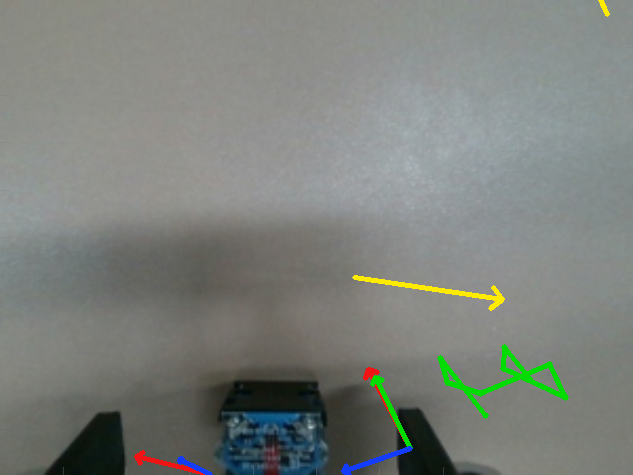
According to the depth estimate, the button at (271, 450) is 14 centimetres from the camera.
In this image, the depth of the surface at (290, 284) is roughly 17 centimetres.
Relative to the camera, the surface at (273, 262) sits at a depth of 17 centimetres.
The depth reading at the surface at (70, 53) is 16 centimetres.
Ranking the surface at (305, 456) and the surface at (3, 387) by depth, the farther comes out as the surface at (3, 387).
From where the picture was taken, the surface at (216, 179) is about 17 centimetres away.
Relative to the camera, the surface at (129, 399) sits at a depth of 17 centimetres.
